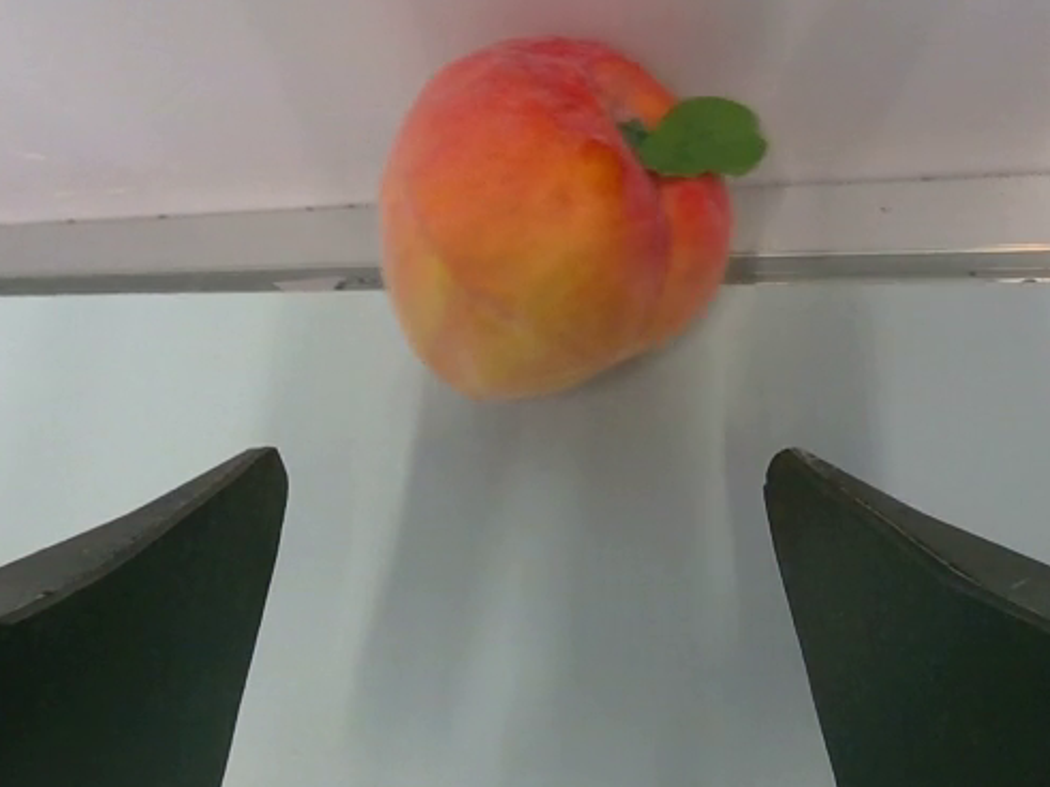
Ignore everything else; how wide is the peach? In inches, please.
2.1
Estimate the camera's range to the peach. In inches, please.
5.5
